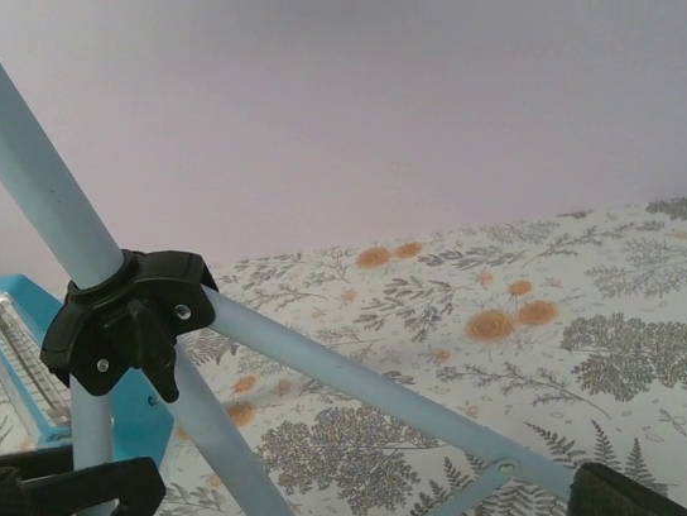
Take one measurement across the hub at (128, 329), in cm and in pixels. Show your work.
Real size ≈ 5.4 cm
Edges: (98, 395), (164, 252)
Apparent size = √((164 − 98)² + (395 − 252)²) = 157 px
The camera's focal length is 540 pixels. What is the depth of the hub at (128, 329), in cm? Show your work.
Depth = focal length × real size / apparent size = 540 × 5.4 / 157 = 18.6 cm
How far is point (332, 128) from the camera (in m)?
0.56
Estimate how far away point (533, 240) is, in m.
0.54
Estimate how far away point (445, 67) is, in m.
0.50
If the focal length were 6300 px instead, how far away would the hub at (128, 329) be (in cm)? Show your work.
Depth = focal length × real size / apparent size = 6300 × 5.4 / 157 = 216.7 cm
